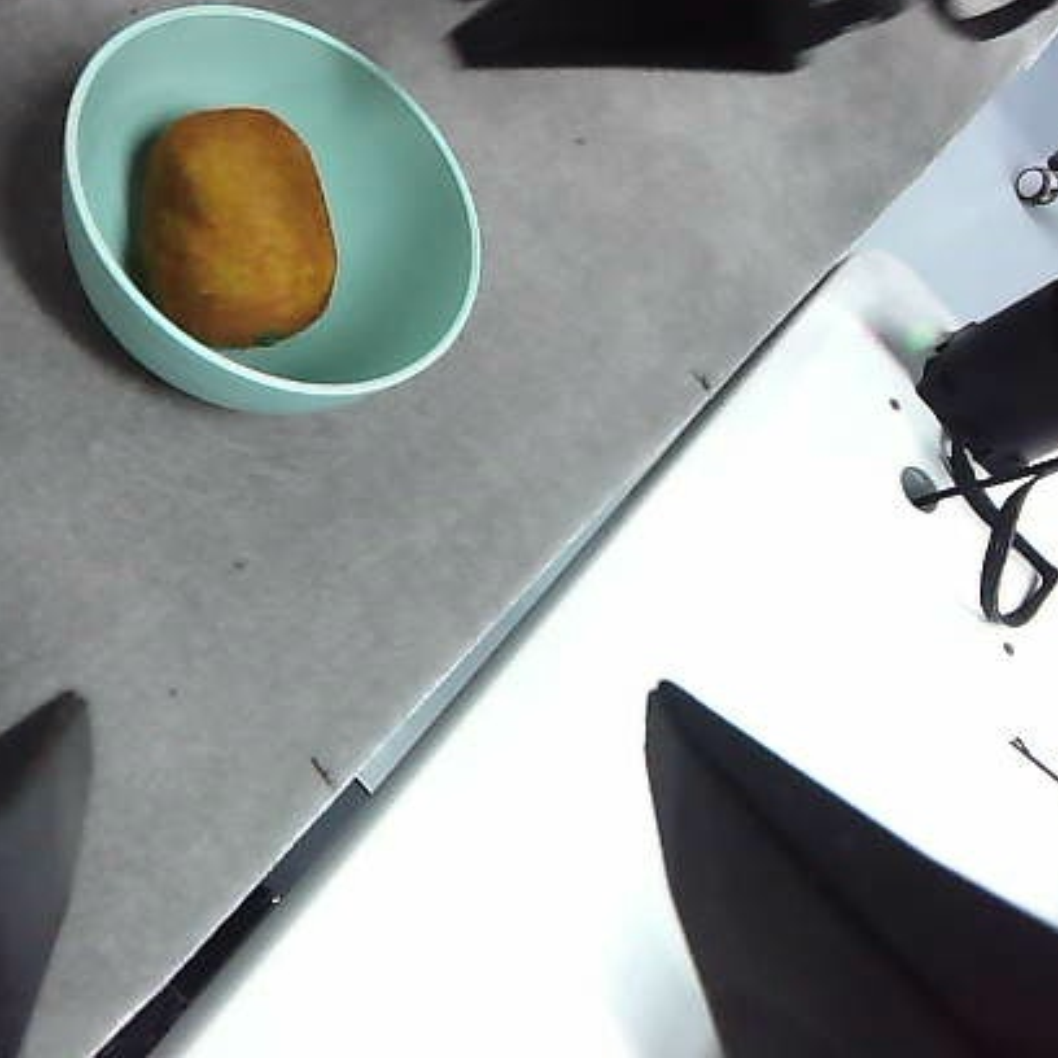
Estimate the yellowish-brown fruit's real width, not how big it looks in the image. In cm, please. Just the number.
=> 5.2
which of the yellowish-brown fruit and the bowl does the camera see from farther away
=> bowl
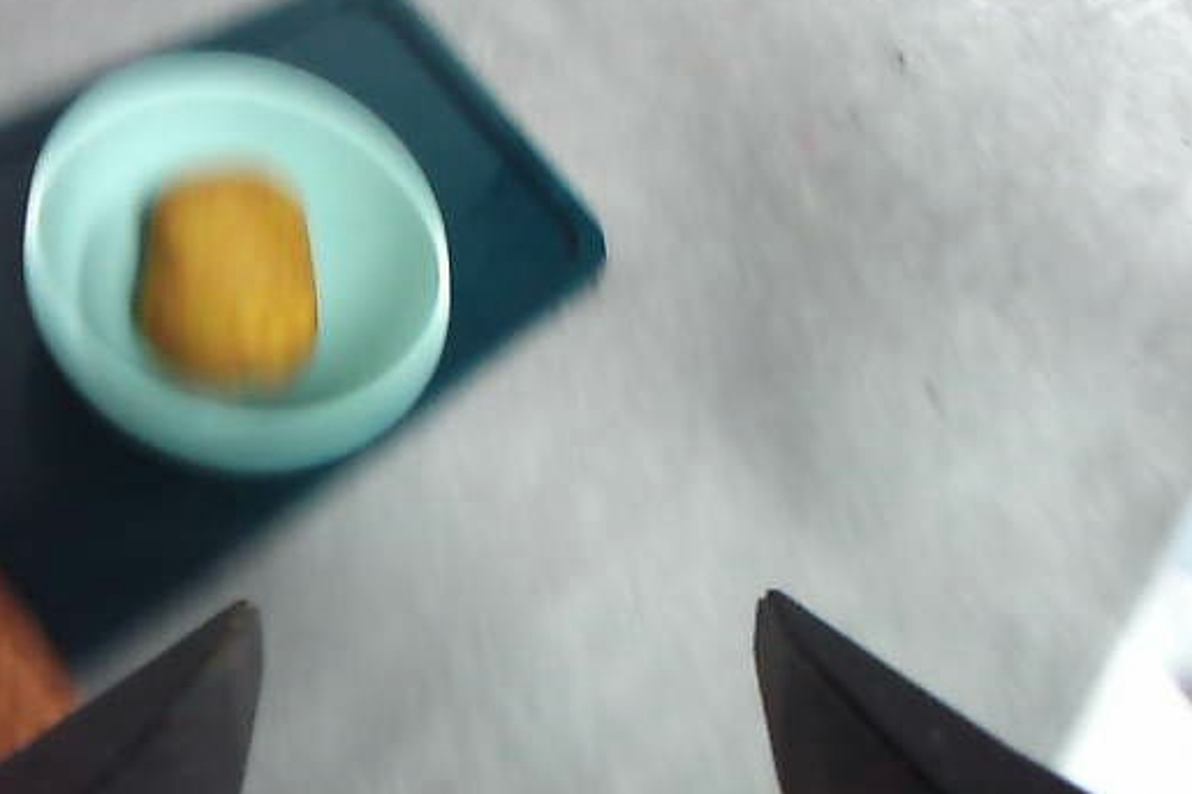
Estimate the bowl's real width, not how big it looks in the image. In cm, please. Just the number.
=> 12.8
